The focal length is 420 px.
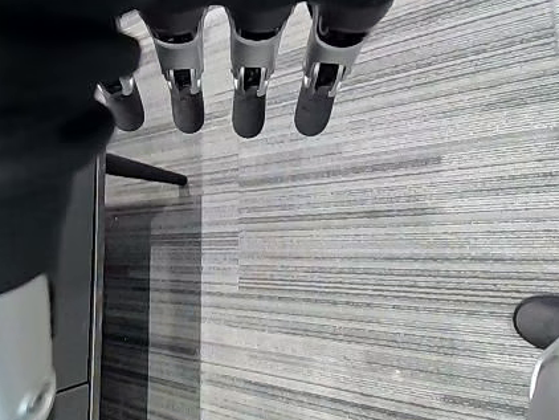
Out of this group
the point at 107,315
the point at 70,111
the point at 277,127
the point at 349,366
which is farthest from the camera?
the point at 107,315

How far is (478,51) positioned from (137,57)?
1.944 feet

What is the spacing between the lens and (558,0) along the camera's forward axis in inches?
21.50

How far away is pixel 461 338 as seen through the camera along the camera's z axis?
555mm

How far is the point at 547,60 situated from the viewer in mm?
545

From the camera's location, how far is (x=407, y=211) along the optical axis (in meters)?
0.600

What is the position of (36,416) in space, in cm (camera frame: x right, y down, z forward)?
(-4.6, 4.0, 7.3)

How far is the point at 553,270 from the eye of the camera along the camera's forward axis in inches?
20.62

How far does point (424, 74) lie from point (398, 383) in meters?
0.414

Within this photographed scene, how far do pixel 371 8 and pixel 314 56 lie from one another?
3.5cm

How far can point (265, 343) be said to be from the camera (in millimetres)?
682

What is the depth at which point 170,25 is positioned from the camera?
127mm

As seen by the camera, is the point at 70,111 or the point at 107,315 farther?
the point at 107,315

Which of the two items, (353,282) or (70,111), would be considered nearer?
(70,111)

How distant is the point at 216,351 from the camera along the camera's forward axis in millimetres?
728

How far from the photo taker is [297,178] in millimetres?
681

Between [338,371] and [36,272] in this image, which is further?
[338,371]

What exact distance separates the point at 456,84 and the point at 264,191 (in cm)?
30.6

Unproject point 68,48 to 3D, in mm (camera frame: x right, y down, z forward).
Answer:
(-30, -23, 57)

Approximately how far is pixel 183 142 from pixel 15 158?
78.7 cm

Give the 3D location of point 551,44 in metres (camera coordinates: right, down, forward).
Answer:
(0.309, -0.190, 0.545)

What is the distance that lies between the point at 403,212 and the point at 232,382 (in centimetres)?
39.5

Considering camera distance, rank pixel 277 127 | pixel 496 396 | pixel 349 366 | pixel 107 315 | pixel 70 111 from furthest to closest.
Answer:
pixel 107 315 > pixel 277 127 > pixel 349 366 > pixel 496 396 > pixel 70 111
